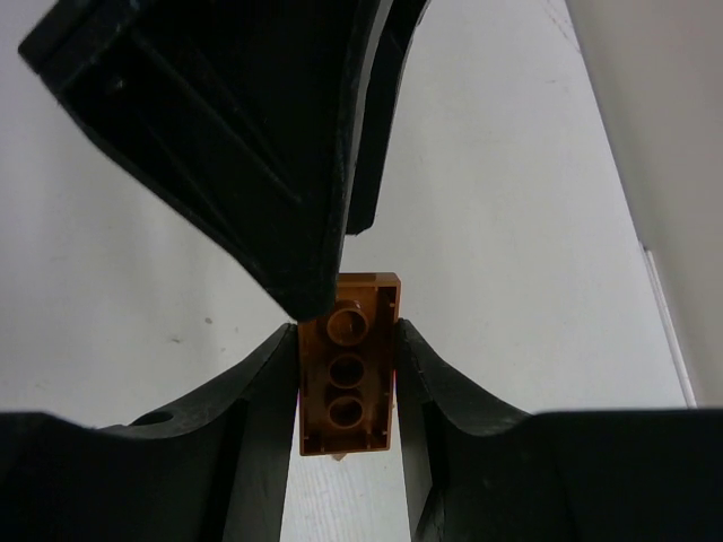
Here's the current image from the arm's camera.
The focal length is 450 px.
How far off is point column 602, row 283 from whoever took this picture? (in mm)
492 mm

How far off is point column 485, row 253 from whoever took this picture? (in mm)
446 mm

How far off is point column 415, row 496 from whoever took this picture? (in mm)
92 mm

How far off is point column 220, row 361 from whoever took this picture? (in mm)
339 mm

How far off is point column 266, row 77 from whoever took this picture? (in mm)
94 mm

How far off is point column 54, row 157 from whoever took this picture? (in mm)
332 mm

